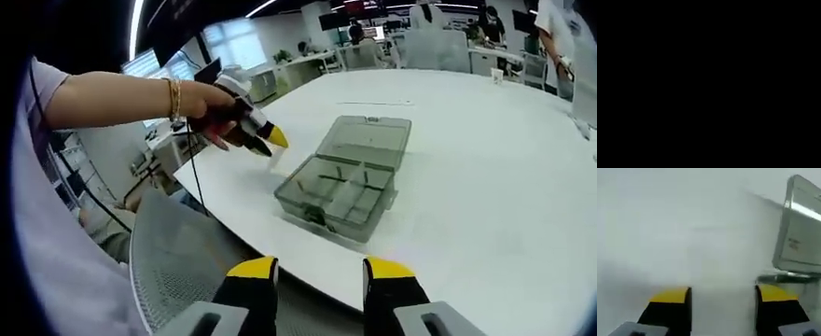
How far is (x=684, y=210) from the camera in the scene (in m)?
0.188

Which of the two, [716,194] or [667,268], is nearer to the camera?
[667,268]

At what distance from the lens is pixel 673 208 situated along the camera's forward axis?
184 mm

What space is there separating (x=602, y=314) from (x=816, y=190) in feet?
1.021

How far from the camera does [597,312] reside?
146 mm

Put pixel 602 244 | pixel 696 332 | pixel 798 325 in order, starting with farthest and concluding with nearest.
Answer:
pixel 696 332, pixel 602 244, pixel 798 325

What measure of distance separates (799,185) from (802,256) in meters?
0.094

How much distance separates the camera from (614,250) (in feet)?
0.522

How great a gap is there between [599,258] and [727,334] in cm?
17.7

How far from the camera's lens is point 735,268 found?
0.666ft

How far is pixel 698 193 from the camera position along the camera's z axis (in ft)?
0.641

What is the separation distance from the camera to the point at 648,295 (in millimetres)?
168

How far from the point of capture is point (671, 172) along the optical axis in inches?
7.30

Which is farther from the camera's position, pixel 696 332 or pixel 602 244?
pixel 696 332

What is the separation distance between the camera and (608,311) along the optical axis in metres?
0.151

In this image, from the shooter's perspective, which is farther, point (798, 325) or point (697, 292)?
point (697, 292)

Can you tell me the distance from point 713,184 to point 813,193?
13.9cm

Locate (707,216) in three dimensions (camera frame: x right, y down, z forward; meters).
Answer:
(-0.002, -0.044, 0.196)

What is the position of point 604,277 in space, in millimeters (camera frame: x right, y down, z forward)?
(-116, 35, 153)

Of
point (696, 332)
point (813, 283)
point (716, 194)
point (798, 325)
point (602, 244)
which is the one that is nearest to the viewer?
point (798, 325)

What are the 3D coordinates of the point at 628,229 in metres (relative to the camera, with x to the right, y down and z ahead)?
(-0.090, -0.021, 0.165)

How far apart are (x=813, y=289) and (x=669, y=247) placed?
0.251 meters
